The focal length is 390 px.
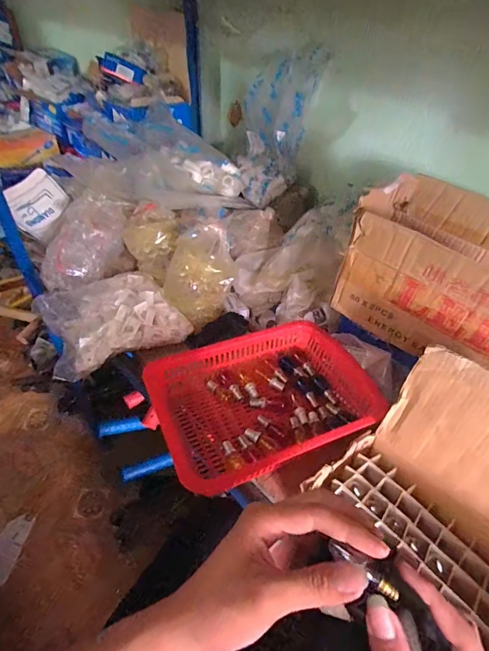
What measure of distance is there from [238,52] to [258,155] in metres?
0.222

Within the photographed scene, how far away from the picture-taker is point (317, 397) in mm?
569

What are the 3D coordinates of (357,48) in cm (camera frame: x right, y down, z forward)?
(18.0, -44.1, 61.4)

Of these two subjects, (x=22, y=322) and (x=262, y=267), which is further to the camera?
(x=22, y=322)

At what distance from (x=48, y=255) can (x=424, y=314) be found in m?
0.647

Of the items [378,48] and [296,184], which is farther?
[296,184]

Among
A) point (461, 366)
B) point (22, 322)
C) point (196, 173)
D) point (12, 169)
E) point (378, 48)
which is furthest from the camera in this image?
point (22, 322)

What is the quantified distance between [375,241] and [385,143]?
0.290 metres

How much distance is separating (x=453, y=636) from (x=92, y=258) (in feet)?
2.291

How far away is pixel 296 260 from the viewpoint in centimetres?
65.9

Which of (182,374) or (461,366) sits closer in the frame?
(461,366)

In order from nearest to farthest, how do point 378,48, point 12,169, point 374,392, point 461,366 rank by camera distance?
point 461,366
point 374,392
point 378,48
point 12,169

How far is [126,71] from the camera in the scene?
2.845 feet

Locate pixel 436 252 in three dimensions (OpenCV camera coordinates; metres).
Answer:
(0.208, -0.080, 0.418)

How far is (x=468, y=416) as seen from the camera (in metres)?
0.391

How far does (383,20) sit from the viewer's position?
569 mm

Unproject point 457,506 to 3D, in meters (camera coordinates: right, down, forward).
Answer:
(0.234, 0.200, 0.424)

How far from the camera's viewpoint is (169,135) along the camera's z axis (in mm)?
762

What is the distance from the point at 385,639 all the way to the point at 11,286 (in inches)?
66.90

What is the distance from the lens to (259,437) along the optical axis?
50.7 cm

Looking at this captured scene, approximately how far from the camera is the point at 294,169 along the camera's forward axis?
770 millimetres

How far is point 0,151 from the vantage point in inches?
38.95

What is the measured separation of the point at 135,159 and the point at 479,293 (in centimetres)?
56.5
